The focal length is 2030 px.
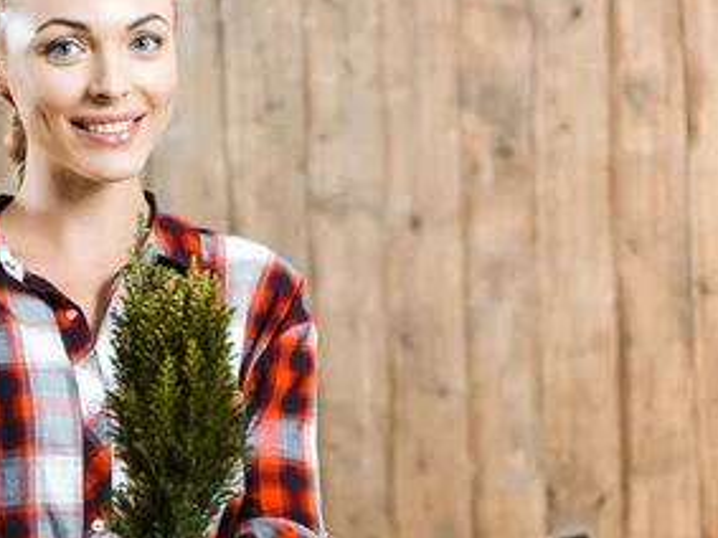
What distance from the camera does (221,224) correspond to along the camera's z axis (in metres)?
3.75

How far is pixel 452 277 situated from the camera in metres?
3.85

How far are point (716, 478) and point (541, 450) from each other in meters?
0.37

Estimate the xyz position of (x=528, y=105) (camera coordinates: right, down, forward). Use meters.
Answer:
(0.33, -0.31, 3.92)

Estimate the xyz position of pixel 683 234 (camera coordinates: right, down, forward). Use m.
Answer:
(0.64, -0.07, 4.00)

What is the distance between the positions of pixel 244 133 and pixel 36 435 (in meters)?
2.36

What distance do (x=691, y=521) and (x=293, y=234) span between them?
974mm

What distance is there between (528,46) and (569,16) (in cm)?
11

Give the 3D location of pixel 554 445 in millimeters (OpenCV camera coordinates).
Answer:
(375, 338, 3891)

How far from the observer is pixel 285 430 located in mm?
1462

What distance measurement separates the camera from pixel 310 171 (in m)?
3.77

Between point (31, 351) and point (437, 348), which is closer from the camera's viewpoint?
point (31, 351)

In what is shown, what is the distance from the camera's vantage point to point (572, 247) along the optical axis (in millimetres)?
3928

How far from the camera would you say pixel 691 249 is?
400cm

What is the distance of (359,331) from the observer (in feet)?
12.4

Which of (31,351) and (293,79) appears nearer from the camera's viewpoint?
(31,351)

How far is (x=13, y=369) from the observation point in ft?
4.65

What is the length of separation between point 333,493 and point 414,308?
381mm

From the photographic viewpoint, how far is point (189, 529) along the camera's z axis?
1169 millimetres

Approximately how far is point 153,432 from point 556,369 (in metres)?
2.80

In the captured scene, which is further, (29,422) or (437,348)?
(437,348)
